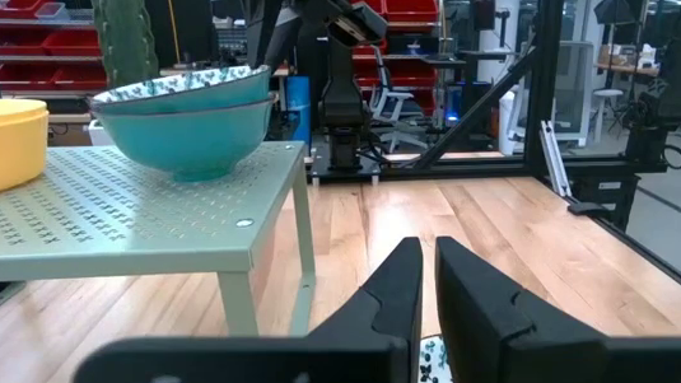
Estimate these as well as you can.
From the yellow bowl @ <14, 118>, the jaws are off to the right as seen in the photo.
Horizontally, the patterned bowl @ <192, 92> falls on this side of the gripper in the photo: left
best vertical move in the frame to get away from the patterned bowl @ <192, 92>: down
